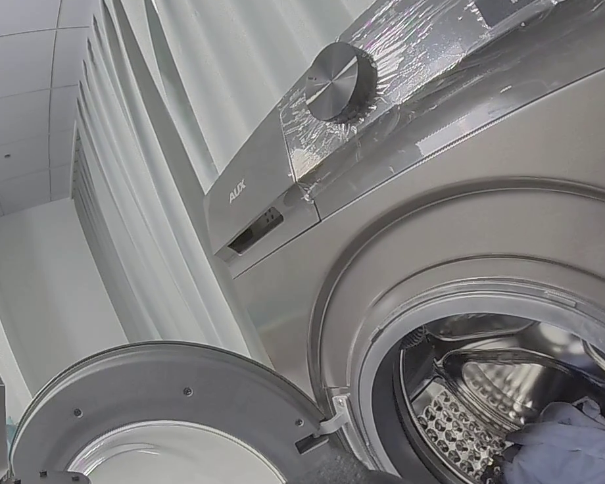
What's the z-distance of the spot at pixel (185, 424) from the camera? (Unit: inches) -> 12.9 inches
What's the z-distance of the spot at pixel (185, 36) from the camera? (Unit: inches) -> 53.0 inches
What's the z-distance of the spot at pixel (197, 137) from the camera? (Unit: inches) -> 56.2 inches
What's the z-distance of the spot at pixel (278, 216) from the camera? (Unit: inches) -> 13.8 inches
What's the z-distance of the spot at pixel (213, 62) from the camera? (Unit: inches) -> 49.5 inches
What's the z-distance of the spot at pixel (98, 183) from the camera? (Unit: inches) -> 107.1 inches
